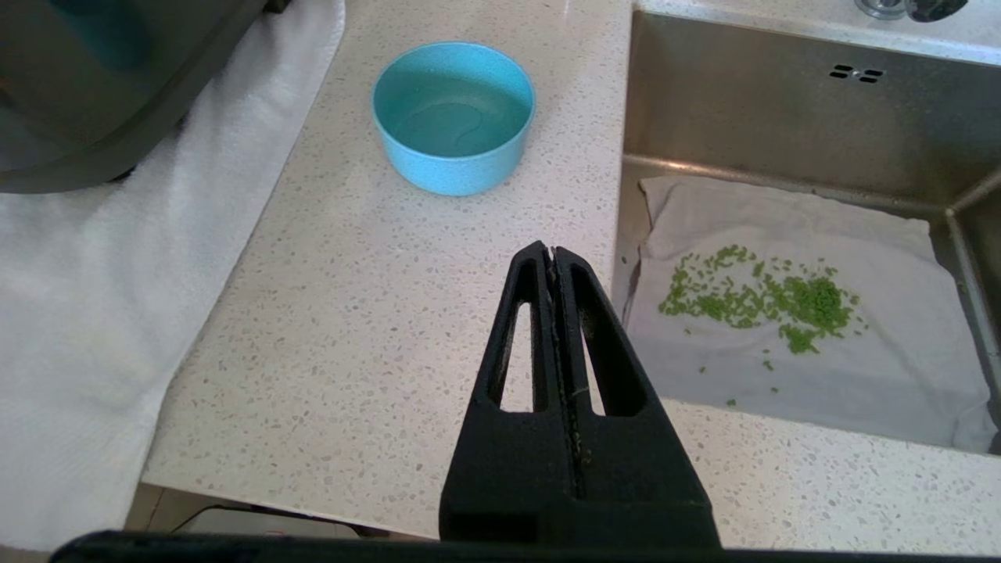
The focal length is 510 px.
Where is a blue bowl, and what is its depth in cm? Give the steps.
Position in the image: (453, 95)
Endpoints: (374, 118), (531, 118)
Span in pixels = 531 - 374 = 157 px
Physical span ≈ 11.1 cm
Depth = focal length · physical span / span in pixels = 510 · 11.1 / 157 = 36.1 cm
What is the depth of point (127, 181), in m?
0.357
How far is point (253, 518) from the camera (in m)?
0.279
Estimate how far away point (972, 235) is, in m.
0.648
